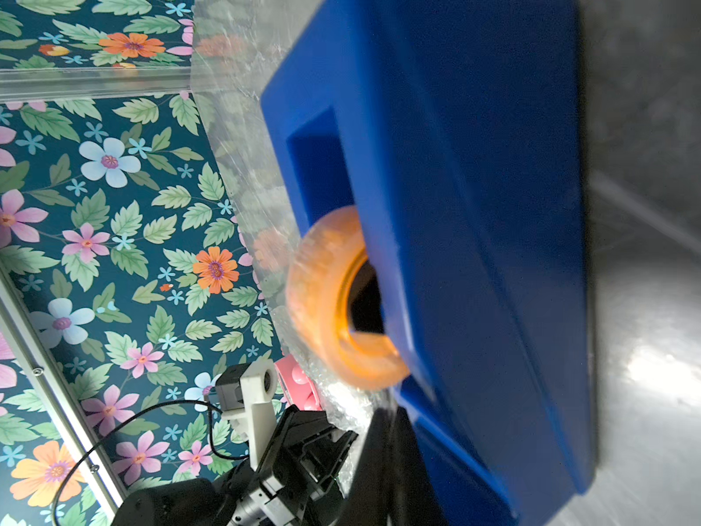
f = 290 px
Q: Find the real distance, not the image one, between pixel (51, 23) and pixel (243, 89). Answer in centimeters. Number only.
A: 35.4
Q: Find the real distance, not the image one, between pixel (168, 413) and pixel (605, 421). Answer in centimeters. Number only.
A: 85.9
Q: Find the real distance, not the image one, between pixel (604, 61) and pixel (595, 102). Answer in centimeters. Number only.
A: 0.9
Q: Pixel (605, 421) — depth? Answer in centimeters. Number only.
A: 9.7
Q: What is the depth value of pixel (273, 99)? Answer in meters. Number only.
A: 0.078
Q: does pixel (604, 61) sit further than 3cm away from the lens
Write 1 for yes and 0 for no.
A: 1
